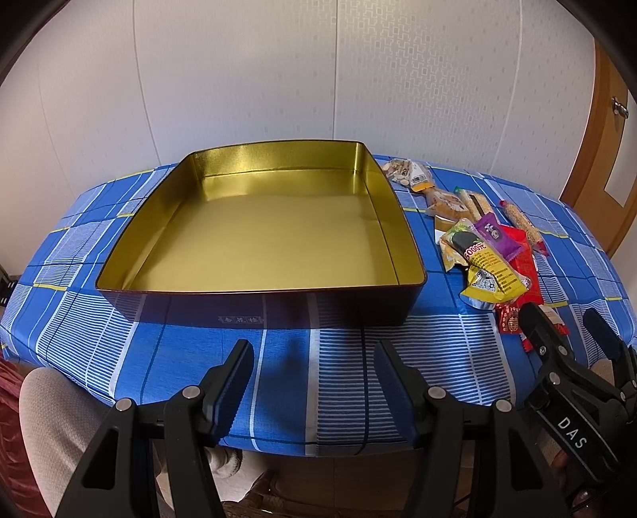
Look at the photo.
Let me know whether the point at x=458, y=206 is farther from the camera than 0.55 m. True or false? false
